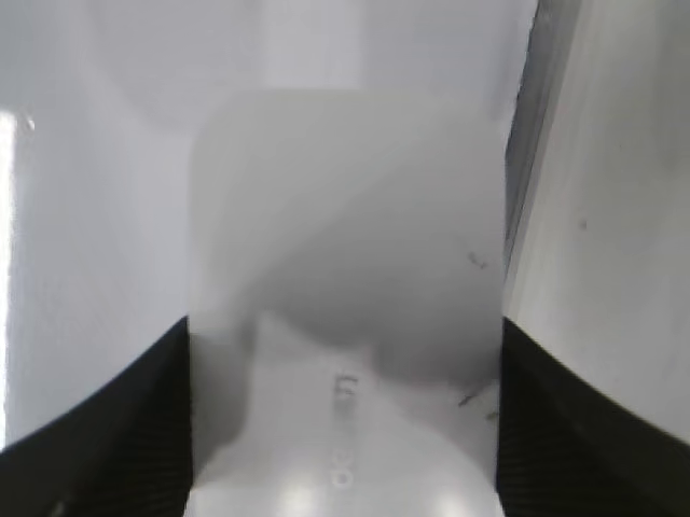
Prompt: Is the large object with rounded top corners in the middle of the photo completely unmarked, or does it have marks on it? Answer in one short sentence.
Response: It has a few small dark marks on it.

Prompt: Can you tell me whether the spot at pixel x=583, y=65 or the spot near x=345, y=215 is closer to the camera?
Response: The spot near x=345, y=215 is closest.

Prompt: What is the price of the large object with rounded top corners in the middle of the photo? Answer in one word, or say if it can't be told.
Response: Unknown

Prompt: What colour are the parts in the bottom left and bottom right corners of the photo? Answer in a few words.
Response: Black or very dark grey

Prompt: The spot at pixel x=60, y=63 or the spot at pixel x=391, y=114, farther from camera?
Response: My answer is the spot at pixel x=60, y=63.

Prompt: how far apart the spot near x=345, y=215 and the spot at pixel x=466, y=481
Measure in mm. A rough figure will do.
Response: Straight line: 57 millimeters.

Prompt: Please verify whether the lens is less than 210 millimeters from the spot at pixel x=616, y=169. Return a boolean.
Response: False

